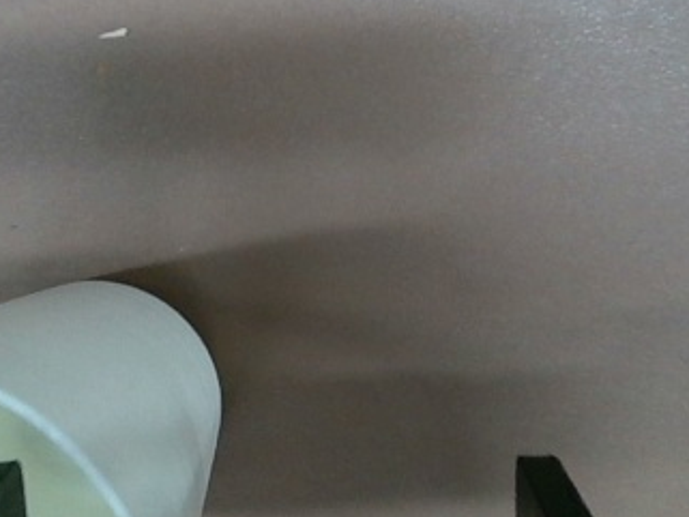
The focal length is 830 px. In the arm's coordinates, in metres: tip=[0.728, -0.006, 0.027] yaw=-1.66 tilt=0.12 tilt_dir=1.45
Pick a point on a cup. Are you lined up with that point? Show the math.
Cup: pixel (78, 380)
Where the gripper would land: (293, 410)
Offset right in the image ~ -0.023 m
Offset up in the image ~ 0.031 m
Image right, in the arm's axes = (cos(yaw), sin(yaw)) = (cos(-1.66), sin(-1.66)) = (-0.089, -0.996)
Image up, in the arm's axes = (-sin(yaw), cos(yaw)) = (0.996, -0.089)
Move = offset right * image right + offset up * image up = -0.023 * (-0.089, -0.996) + 0.031 * (0.996, -0.089) = (0.033, 0.020) m
Target = tip + move = (0.728, -0.006) + (0.033, 0.020) = (0.761, 0.014) m
Distance to move = sqrt(0.033**2 + 0.020**2) = 0.039 m
Lined up (within 0.02 m)? 0.039 >= 0.02, so no
